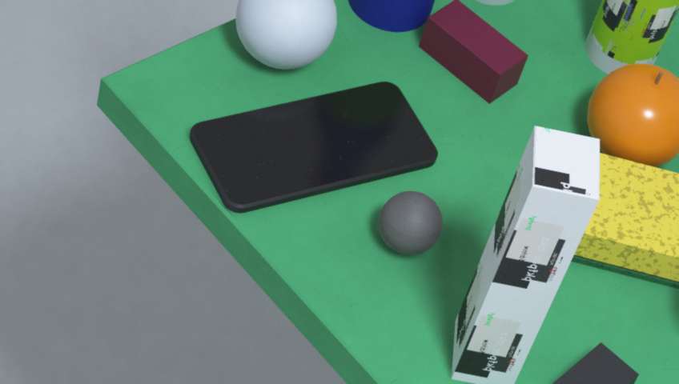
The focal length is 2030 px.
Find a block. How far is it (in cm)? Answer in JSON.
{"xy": [472, 50], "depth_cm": 135.4}
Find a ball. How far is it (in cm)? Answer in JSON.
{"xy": [411, 222], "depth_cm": 124.1}
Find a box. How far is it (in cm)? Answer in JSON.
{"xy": [526, 255], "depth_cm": 112.1}
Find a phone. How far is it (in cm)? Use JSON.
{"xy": [311, 146], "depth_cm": 130.1}
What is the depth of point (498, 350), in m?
1.19
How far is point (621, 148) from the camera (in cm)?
132.1
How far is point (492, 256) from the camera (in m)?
1.16
